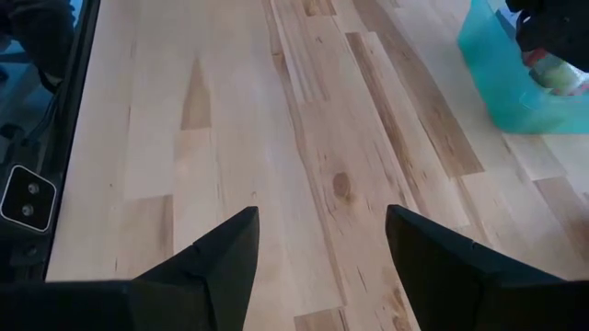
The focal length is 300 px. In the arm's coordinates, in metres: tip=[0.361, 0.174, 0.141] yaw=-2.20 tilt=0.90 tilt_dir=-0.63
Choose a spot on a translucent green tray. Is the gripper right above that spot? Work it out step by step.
Translucent green tray: at (526, 110)
Going straight down, the gripper lands at: (314, 285)
Offset right in the picture ~ 0.222 m
Offset up in the picture ~ 0.166 m
Picture right, in the arm's axes = (cos(yaw), sin(yaw)) = (cos(-2.20), sin(-2.20)) = (-0.589, -0.808)
Picture up, in the arm's axes = (-sin(yaw), cos(yaw)) = (0.808, -0.589)
Move = offset right * picture right + offset up * picture up = 0.222 * (-0.589, -0.808) + 0.166 * (0.808, -0.589) = (0.003, -0.277) m
Target = tip + move = (0.361, 0.174) + (0.003, -0.277) = (0.364, -0.103) m
Length of the move = sqrt(0.003**2 + (-0.277)**2) = 0.277 m
Lined up (within 0.02 m)? 0.277 >= 0.02, so no
